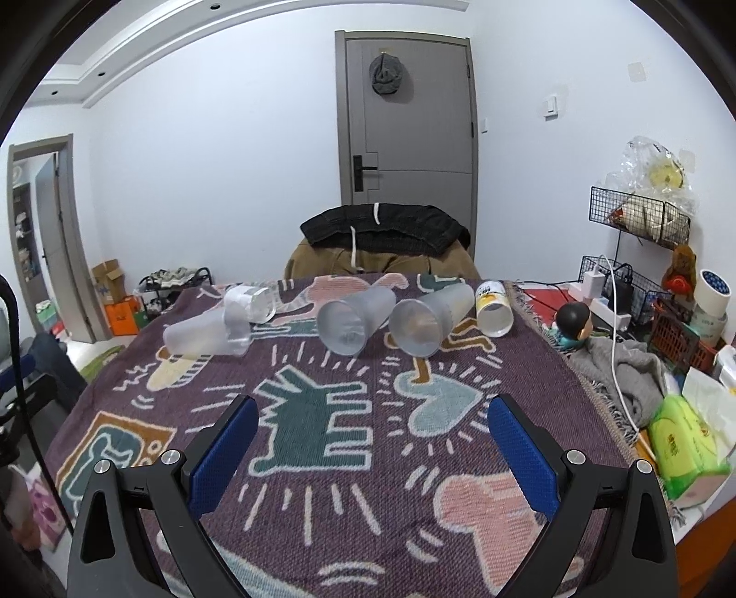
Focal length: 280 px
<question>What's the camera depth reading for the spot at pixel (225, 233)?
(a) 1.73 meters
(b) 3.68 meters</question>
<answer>(a) 1.73 meters</answer>
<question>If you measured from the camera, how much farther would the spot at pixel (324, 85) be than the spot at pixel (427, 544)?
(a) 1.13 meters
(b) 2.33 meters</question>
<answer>(a) 1.13 meters</answer>
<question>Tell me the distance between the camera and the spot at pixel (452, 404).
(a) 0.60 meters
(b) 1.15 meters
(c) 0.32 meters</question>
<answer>(c) 0.32 meters</answer>
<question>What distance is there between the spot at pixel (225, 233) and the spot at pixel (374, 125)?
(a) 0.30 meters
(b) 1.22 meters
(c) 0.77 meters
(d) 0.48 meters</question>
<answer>(b) 1.22 meters</answer>
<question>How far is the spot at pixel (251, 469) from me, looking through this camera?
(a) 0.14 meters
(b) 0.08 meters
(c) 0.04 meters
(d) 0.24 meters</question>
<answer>(d) 0.24 meters</answer>
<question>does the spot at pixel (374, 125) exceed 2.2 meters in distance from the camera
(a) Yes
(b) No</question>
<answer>(b) No</answer>
